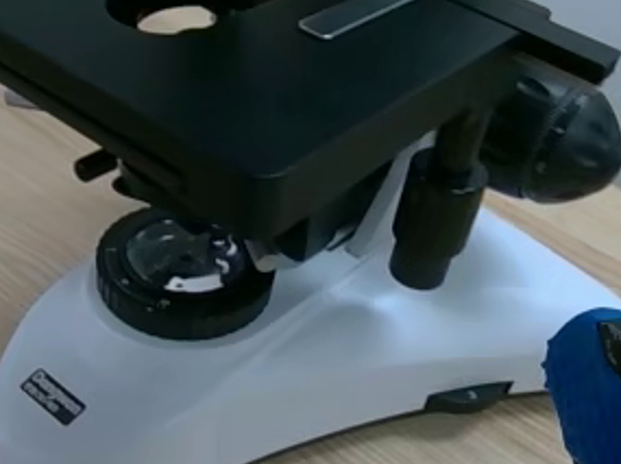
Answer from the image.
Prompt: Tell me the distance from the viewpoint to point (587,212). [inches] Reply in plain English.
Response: In this image, the depth of point (587,212) is roughly 20.8 in.

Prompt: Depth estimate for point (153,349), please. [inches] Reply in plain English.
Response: From the viewpoint of this photo, point (153,349) is 11.4 in away.

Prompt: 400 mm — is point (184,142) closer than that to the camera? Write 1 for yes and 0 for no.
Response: 1

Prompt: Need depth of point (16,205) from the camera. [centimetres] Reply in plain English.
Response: From the viewpoint of this photo, point (16,205) is 45.1 cm away.

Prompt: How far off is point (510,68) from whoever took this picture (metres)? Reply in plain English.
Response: Relative to the camera, point (510,68) sits at a depth of 0.264 m.

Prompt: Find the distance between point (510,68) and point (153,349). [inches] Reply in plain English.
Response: A string stretched from point (510,68) to point (153,349) would measure 5.8 in.

